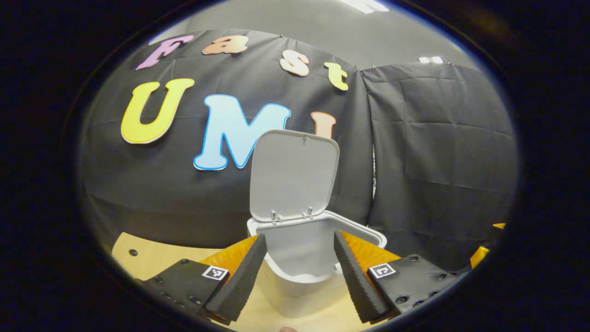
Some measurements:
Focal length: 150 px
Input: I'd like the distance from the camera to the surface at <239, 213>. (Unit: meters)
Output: 0.56m
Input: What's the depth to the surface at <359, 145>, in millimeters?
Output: 844mm
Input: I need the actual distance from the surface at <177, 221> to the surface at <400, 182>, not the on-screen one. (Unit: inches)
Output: 44in
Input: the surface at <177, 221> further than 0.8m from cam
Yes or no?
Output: no
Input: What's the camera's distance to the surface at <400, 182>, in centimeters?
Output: 69cm
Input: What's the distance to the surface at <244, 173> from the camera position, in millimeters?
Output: 566mm
